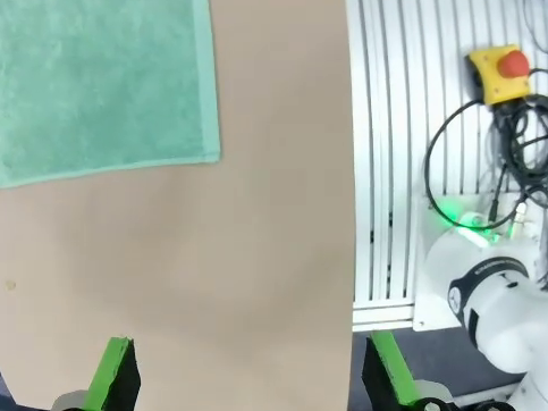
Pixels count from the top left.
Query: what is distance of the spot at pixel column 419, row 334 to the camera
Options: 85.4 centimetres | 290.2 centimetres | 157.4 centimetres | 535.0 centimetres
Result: 157.4 centimetres
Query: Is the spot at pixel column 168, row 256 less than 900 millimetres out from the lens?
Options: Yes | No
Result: Yes
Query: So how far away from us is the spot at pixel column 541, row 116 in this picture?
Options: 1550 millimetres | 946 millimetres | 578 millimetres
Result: 578 millimetres
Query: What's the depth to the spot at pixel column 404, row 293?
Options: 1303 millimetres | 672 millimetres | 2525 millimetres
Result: 672 millimetres
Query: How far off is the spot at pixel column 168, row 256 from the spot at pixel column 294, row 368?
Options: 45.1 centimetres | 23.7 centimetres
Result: 23.7 centimetres
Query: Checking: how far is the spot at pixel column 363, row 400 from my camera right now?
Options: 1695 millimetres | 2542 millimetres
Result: 1695 millimetres
